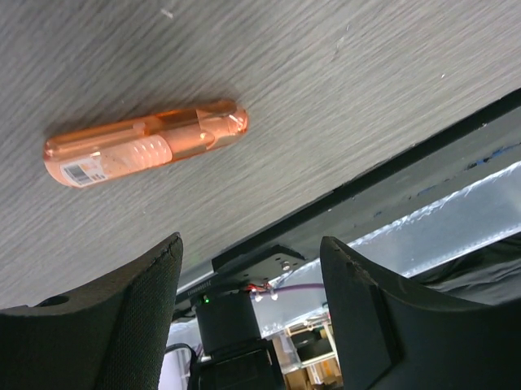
**Question:** Is the gripper pointing at the orange marker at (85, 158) tightly enough, meaning within 3 centimeters? Answer yes or no.
**Answer:** no

